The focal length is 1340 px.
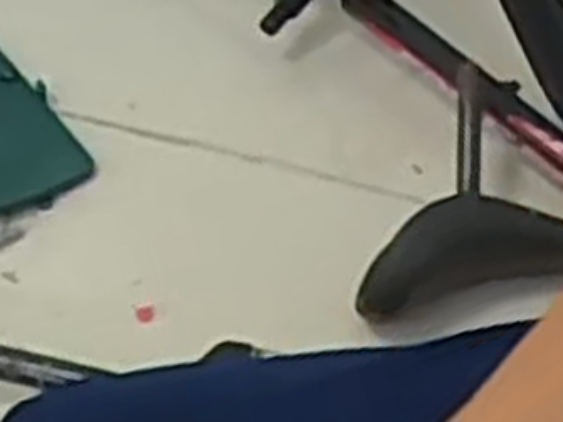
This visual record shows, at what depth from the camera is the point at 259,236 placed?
1278mm

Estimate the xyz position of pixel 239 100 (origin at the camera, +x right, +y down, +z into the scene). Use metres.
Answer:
(-0.044, -0.116, 1.409)

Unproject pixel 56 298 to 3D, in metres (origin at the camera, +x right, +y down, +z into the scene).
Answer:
(-0.201, 0.077, 1.223)

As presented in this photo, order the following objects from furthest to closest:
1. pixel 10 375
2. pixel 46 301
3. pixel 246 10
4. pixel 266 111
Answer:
pixel 246 10
pixel 266 111
pixel 46 301
pixel 10 375

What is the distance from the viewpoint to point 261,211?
1.298 m

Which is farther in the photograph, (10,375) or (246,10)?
(246,10)

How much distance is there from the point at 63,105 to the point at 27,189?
0.125 m

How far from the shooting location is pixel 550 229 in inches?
45.70

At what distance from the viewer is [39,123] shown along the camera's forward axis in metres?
1.368

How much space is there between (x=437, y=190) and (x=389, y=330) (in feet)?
0.631

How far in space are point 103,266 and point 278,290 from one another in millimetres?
163

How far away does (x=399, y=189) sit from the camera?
129.5 centimetres

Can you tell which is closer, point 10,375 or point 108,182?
point 10,375

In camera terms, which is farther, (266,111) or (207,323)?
(266,111)

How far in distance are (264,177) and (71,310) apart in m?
0.237

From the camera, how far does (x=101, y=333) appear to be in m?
1.202

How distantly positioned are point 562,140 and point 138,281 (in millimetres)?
413

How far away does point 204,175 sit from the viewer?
1.330 metres

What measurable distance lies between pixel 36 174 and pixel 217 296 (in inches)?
8.66

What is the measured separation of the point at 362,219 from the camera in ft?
4.188

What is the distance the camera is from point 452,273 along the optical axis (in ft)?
3.768

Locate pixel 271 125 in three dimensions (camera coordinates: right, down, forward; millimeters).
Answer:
(-10, -89, 1398)

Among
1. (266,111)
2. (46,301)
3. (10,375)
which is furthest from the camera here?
(266,111)
